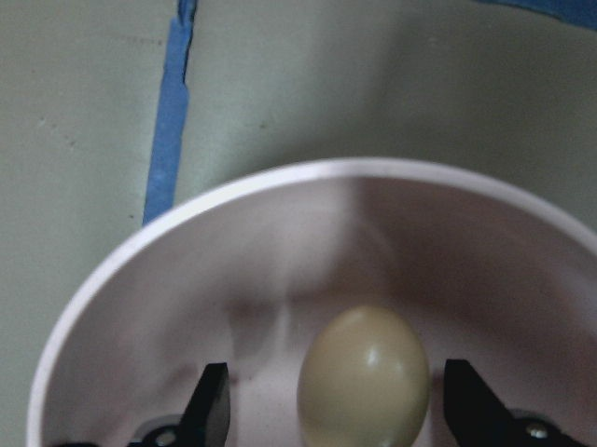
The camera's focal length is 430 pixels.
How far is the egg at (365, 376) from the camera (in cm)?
13.6
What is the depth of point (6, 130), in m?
0.149
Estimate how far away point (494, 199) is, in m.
0.081
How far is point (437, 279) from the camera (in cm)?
14.6
